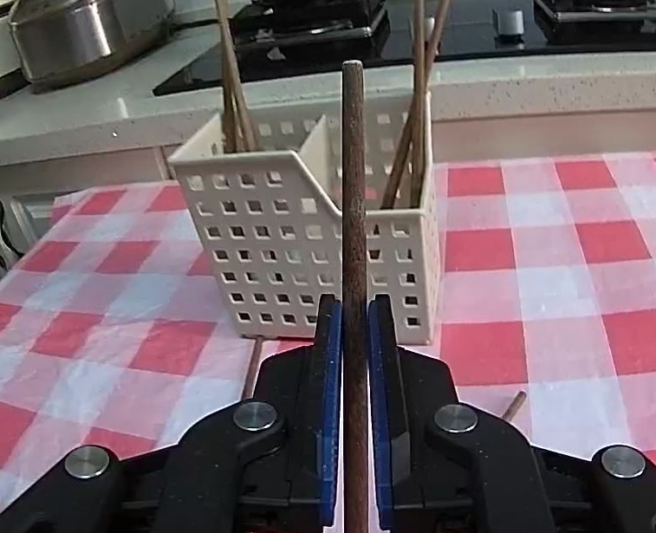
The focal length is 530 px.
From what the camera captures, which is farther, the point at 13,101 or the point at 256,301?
the point at 13,101

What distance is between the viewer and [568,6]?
607 millimetres

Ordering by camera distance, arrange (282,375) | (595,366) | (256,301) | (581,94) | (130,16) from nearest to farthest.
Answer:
(282,375) → (595,366) → (256,301) → (581,94) → (130,16)

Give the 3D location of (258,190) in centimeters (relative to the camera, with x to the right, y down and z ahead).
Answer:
(-4.0, -4.3, 30.3)

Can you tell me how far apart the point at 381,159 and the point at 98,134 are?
0.416 metres

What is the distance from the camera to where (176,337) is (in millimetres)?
405

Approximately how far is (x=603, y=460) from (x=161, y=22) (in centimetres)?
103.9

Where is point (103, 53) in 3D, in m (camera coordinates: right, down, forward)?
(-0.392, -0.352, 0.809)

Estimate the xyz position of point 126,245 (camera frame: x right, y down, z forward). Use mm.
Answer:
(-212, -17, 536)

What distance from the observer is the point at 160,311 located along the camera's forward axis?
0.434 meters

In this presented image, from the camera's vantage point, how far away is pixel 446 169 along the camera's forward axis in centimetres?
54.6

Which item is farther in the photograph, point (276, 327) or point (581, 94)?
point (581, 94)

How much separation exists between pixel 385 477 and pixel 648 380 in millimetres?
283

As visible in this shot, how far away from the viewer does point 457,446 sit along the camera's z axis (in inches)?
2.93

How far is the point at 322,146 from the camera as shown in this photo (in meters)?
0.340

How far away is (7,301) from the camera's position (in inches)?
19.07

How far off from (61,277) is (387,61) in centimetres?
42.9

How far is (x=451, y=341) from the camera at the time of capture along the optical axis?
35.1cm

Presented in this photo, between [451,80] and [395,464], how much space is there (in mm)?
484

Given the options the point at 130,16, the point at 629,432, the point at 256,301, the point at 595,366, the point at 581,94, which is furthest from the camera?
the point at 130,16

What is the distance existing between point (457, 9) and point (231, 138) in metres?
0.561

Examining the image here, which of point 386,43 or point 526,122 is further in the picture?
point 386,43

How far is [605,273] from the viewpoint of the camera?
1.206 ft
